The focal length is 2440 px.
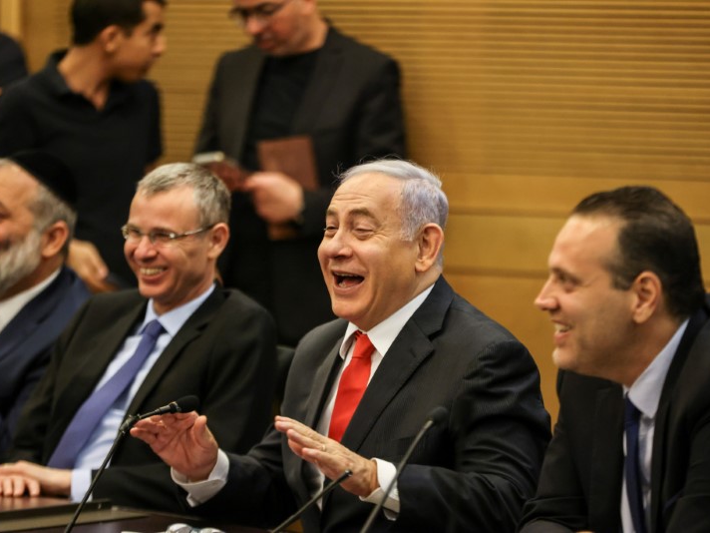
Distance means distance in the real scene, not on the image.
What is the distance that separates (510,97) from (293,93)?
3.16ft

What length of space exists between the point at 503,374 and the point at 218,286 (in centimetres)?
217

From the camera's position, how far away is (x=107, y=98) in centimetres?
1023

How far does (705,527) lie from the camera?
4746 mm

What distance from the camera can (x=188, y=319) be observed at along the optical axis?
7.42 m

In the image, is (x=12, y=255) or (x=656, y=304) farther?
(x=12, y=255)

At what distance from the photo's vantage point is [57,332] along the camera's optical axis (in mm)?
8123

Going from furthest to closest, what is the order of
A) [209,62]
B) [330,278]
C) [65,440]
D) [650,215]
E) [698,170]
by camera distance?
1. [209,62]
2. [698,170]
3. [65,440]
4. [330,278]
5. [650,215]

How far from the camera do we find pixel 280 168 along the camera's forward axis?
31.3ft

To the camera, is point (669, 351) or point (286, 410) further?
point (286, 410)

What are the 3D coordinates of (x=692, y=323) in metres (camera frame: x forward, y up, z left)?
(5.13, -0.12, -0.71)

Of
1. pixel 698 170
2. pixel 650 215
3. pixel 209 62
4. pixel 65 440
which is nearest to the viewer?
pixel 650 215

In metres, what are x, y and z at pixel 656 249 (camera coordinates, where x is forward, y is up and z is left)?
(5.03, 0.04, -0.62)

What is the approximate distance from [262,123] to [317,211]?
0.65m

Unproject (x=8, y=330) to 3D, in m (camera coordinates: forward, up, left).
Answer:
(8.14, -0.21, 1.16)

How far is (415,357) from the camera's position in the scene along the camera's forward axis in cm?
583

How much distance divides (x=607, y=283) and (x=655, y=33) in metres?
4.69

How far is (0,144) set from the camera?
9.86 meters

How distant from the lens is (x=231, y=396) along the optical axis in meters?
7.00

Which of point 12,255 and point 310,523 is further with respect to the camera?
point 12,255

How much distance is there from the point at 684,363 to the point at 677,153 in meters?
4.62

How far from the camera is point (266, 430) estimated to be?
703 centimetres

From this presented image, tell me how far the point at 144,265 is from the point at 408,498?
7.86 feet
